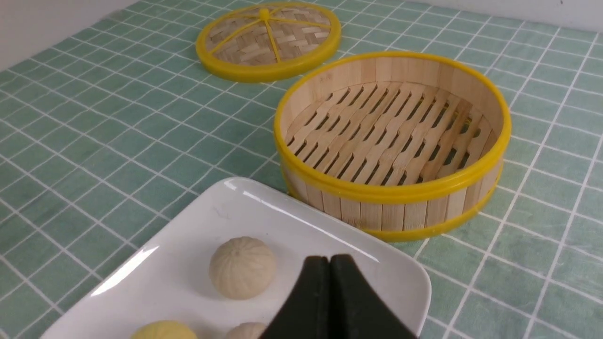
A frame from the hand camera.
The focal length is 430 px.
What's the camera depth reading for the cream bun (inches)? -> 13.0 in
Measure the width of the cream bun from the image. (Unit: inches) -> 2.0 in
